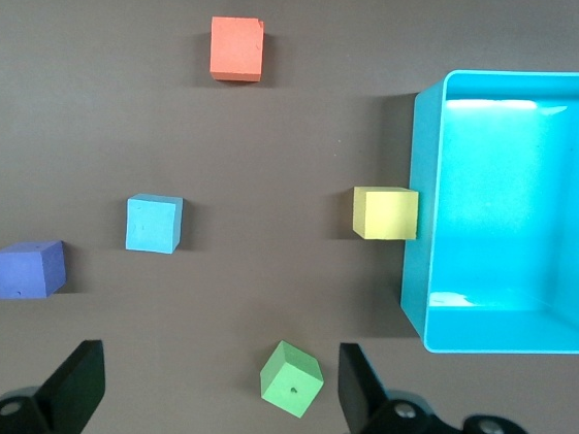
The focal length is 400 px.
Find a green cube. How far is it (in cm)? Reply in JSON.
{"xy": [291, 375], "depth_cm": 51.5}
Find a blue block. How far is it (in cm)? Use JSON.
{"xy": [29, 269], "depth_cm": 49.2}
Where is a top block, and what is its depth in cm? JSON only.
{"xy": [235, 45], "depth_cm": 45.3}
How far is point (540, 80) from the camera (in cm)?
43.8
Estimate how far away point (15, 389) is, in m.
0.580
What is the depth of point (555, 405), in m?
0.589
